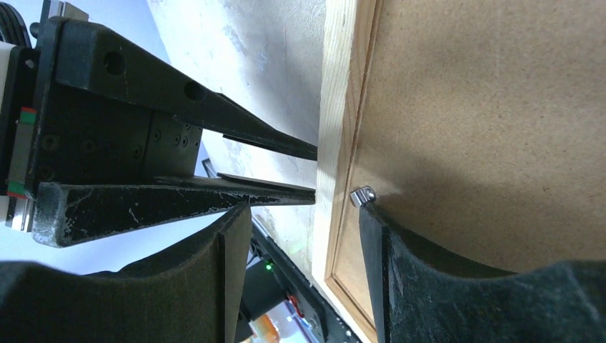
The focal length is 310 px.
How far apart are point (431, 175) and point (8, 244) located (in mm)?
641

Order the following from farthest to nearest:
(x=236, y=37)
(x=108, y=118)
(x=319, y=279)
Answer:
(x=319, y=279) > (x=236, y=37) > (x=108, y=118)

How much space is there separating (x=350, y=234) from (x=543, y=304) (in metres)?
0.147

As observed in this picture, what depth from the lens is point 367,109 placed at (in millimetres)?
122

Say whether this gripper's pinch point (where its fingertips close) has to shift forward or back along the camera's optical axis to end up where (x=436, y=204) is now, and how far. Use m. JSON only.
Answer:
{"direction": "back", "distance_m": 0.035}

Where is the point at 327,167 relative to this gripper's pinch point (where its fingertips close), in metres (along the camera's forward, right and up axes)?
(0.002, 0.011, 0.020)

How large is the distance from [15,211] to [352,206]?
0.139 meters

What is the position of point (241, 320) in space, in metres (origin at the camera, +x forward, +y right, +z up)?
(0.375, -0.082, -0.174)

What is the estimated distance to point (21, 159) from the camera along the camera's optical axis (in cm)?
10.3

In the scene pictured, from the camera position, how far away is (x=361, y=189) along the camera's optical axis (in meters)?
0.151

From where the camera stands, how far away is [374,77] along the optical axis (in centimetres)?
11.1

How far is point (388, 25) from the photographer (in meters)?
0.096

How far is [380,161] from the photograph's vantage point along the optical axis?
0.430 feet

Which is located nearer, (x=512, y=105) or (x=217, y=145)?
(x=512, y=105)

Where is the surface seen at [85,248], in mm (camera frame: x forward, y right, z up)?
(549, -400, -128)

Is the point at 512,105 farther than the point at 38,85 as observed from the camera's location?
No

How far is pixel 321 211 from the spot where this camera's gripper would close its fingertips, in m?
0.032

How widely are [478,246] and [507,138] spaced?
4.2cm

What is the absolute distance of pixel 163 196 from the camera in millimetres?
131

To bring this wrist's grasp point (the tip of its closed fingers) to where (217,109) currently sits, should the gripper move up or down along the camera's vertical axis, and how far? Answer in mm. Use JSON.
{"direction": "up", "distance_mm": 46}

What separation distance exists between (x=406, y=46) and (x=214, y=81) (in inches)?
10.04

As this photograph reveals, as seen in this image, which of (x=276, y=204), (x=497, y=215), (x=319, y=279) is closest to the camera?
(x=497, y=215)

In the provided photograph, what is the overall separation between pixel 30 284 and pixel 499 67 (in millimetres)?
98

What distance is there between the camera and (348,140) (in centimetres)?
13.6

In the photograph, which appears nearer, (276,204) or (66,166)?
(66,166)

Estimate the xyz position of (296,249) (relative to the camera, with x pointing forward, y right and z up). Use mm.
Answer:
(343, -14, -80)

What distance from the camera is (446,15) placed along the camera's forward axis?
79mm
